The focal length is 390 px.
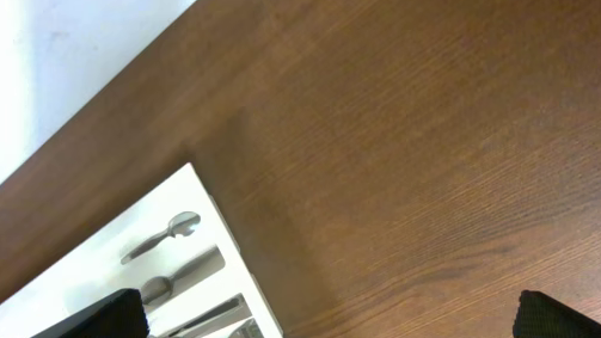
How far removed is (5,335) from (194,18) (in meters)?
0.493

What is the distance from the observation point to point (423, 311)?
37.1cm

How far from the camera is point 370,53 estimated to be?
39.4 cm

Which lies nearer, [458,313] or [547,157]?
[547,157]

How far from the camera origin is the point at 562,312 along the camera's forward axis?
7.5cm

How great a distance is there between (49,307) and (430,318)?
0.481 meters

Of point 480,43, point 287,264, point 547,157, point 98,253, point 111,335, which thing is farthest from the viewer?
point 98,253

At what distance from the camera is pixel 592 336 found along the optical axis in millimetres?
66

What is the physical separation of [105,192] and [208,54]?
235 mm

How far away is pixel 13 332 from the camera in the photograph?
54.5 cm

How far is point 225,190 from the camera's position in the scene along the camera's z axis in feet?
1.514

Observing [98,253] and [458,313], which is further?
[98,253]

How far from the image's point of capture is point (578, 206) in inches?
12.60

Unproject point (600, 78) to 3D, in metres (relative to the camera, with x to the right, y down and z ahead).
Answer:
(0.259, -0.078, 0.314)

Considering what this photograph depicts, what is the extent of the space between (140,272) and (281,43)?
1.101 feet

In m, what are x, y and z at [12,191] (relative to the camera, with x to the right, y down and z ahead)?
(-0.432, 0.034, 0.610)

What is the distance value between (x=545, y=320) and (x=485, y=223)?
0.974ft

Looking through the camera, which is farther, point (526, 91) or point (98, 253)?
point (98, 253)

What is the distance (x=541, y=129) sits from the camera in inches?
13.06

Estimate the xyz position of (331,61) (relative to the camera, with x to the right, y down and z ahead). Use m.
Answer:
(0.034, -0.115, 0.411)

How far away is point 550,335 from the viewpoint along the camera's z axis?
0.077 metres

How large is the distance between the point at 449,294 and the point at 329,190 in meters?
0.157

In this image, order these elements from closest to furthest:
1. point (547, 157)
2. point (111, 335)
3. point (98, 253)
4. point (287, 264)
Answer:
point (111, 335) → point (547, 157) → point (287, 264) → point (98, 253)
